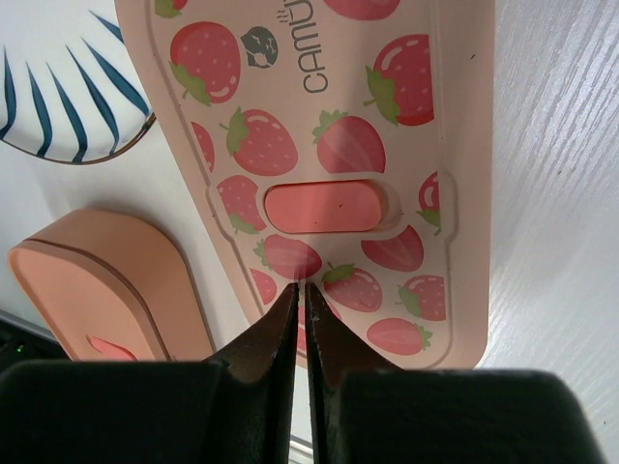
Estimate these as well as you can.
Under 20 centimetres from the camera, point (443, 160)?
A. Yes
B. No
A
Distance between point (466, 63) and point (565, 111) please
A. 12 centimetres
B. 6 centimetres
B
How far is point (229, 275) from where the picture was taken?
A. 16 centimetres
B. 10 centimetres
A
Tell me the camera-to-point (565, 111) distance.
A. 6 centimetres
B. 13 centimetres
B
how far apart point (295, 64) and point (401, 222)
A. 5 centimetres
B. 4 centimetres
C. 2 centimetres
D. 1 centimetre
A
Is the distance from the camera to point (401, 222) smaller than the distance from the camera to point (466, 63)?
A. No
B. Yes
A
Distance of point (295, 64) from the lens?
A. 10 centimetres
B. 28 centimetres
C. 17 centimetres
A
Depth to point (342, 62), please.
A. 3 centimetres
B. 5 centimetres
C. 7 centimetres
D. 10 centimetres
D
